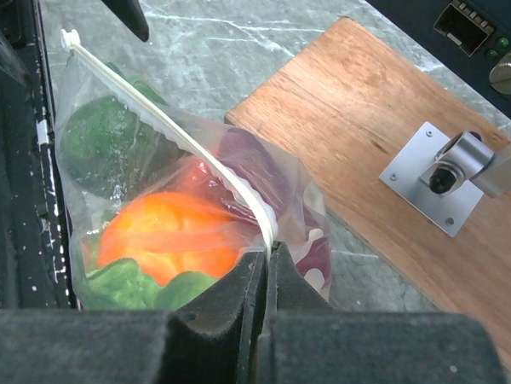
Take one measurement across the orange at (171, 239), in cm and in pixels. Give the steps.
Actual span ≈ 4.4 cm
Endpoints: (158, 283), (186, 194)
Apparent span = √((186 - 158)² + (283 - 194)²) = 93 px
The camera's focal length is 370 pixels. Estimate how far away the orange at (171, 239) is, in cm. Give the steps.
Depth = focal length × actual span / apparent span = 370 × 4.4 / 93 = 17.5 cm
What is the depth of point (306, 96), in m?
0.43
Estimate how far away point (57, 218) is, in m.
0.36
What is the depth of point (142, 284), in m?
0.17
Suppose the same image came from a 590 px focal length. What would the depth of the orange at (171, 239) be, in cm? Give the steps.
Depth = focal length × actual span / apparent span = 590 × 4.4 / 93 = 27.9 cm
